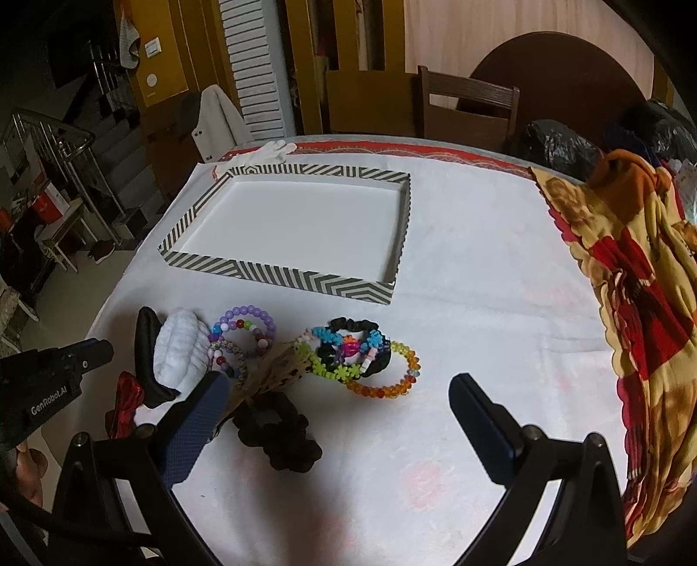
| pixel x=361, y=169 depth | 385 millimeters |
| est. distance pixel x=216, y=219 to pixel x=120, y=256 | 1964 millimeters |
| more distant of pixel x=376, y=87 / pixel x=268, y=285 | pixel x=376, y=87 |
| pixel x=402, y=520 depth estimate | 157 millimeters |
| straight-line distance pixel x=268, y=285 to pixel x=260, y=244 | 78 millimeters |
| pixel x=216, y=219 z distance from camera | 396 millimeters |
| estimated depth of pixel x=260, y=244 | 350 millimeters |
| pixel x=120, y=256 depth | 1604 millimeters |
